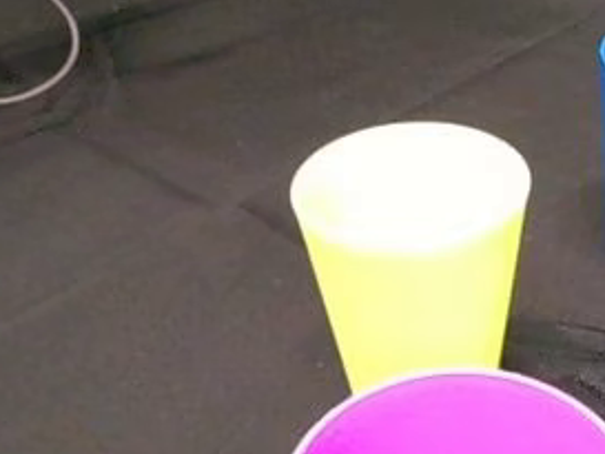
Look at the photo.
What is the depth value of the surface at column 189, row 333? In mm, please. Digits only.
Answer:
320
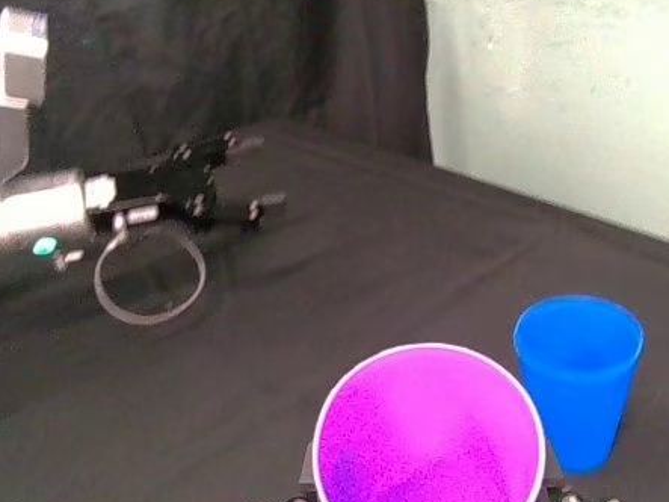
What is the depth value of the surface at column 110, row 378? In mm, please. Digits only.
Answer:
468
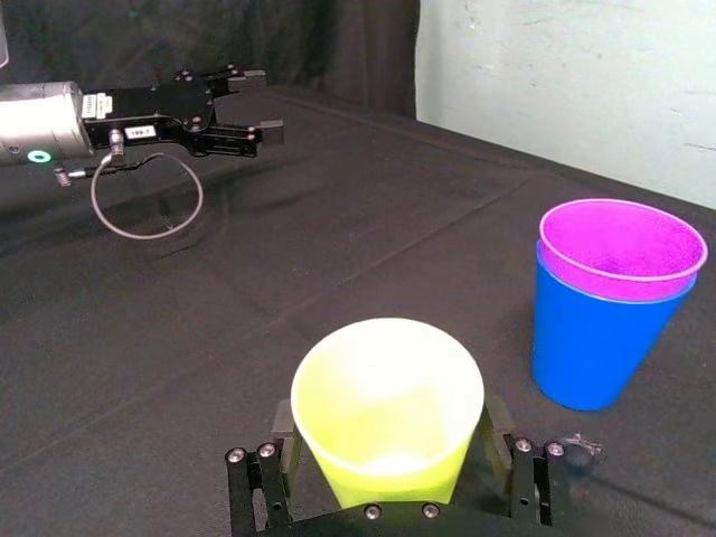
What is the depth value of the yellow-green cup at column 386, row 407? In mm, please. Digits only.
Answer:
184
